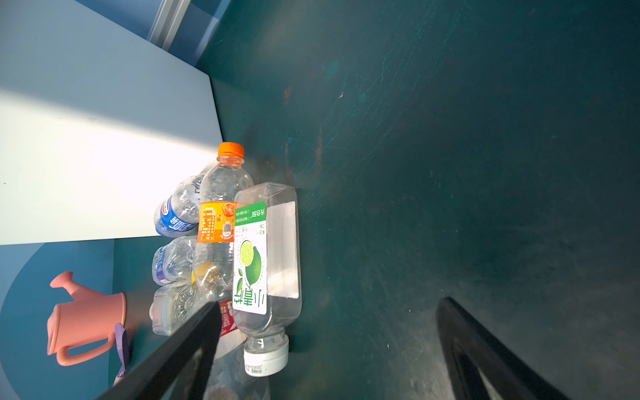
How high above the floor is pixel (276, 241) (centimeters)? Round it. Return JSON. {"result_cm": 3}
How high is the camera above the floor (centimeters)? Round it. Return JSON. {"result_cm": 17}
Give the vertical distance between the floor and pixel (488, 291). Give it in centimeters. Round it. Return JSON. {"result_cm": 0}
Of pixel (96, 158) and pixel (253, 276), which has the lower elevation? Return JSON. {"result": "pixel (253, 276)"}
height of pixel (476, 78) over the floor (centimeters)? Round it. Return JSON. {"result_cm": 0}
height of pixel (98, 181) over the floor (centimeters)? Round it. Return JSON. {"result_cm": 13}
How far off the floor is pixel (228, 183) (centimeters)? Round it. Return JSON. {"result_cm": 4}
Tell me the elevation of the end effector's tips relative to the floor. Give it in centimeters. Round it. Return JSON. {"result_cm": 9}
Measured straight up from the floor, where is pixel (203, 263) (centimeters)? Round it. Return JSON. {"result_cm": 6}
